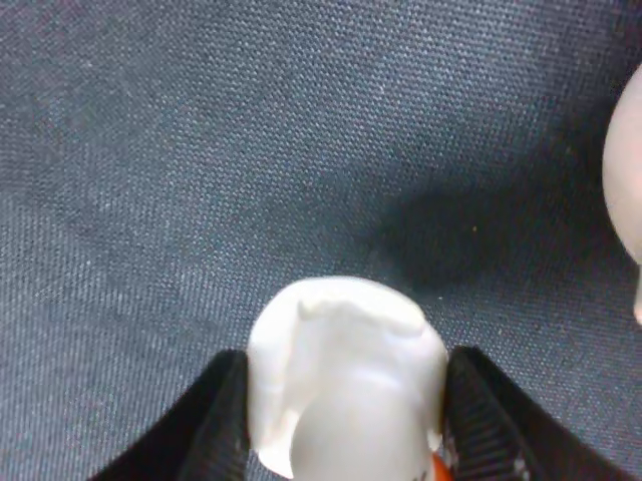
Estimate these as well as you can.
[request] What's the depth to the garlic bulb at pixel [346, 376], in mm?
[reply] 110 mm.
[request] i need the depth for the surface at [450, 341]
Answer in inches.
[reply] 8.4 in.
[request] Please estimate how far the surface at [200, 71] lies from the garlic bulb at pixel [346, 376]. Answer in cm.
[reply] 10.9 cm.
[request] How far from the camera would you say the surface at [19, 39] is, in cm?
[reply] 17.7 cm.
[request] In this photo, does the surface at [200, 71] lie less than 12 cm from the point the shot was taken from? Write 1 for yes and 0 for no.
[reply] 0
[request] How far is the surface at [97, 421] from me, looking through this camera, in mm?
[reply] 226 mm.
